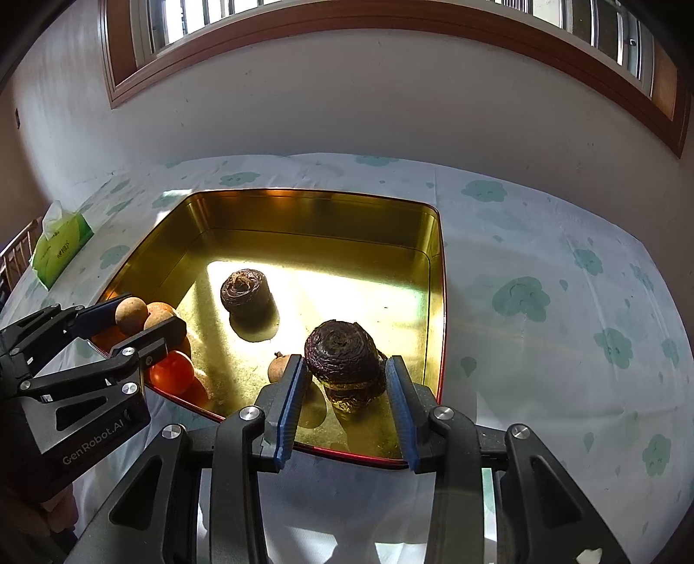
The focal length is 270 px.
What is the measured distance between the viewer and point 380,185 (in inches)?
12.01

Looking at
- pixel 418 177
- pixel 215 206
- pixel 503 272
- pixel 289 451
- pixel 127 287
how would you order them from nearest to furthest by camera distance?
pixel 289 451 < pixel 127 287 < pixel 503 272 < pixel 215 206 < pixel 418 177

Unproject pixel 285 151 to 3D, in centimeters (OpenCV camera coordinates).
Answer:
(-12.8, -30.5, 50.0)

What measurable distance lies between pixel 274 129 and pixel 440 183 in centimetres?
37.5

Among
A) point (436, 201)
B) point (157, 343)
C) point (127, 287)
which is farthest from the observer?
point (436, 201)

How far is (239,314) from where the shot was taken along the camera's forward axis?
0.178m

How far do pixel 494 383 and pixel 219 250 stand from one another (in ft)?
0.843

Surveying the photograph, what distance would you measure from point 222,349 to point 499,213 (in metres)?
0.316

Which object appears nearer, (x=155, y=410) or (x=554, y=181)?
(x=155, y=410)

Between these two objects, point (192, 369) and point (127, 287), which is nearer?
point (192, 369)

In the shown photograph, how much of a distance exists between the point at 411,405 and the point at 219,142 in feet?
2.203

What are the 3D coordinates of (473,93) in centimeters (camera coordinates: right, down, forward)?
(21.6, -34.2, 32.0)

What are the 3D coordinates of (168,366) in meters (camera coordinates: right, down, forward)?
(-0.107, 0.043, 0.131)

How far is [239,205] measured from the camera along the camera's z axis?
23.1cm

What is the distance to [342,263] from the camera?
0.219 meters

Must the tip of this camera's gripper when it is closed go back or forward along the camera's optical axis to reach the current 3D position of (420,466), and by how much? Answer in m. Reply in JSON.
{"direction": "back", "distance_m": 0.067}

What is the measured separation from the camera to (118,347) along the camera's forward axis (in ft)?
0.302

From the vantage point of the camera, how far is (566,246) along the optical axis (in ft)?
0.770

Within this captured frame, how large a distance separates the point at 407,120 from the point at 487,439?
0.490 meters

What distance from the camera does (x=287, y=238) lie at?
0.793 feet

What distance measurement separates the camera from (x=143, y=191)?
372mm

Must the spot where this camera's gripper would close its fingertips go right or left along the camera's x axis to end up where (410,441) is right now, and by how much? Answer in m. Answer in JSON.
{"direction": "right", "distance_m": 0.018}

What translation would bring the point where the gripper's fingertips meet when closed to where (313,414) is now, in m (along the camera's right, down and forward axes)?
(-0.020, 0.032, 0.014)

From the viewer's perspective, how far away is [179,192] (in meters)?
0.336

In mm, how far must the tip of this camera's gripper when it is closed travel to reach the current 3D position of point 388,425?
45

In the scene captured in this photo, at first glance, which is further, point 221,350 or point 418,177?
point 418,177

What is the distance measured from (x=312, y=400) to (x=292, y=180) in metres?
0.277
